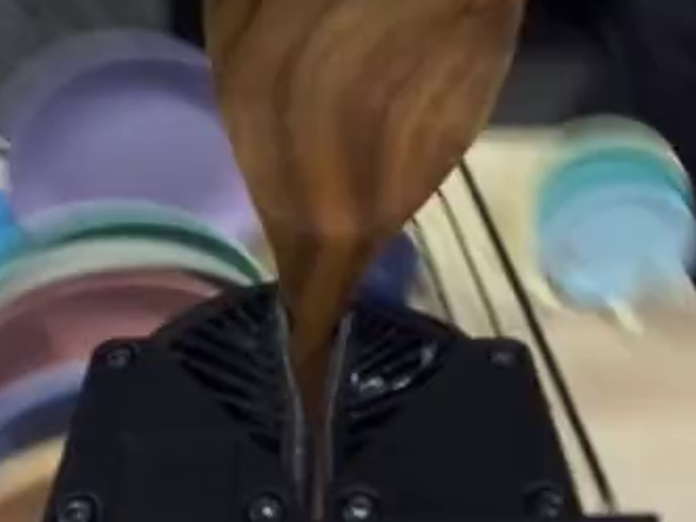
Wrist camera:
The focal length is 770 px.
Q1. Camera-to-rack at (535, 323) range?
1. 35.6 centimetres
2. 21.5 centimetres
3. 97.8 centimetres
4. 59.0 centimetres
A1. 4.

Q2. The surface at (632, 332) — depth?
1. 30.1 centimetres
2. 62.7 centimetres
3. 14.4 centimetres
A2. 2.

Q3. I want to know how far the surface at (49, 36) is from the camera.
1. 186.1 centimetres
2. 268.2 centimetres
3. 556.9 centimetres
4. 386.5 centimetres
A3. 1.

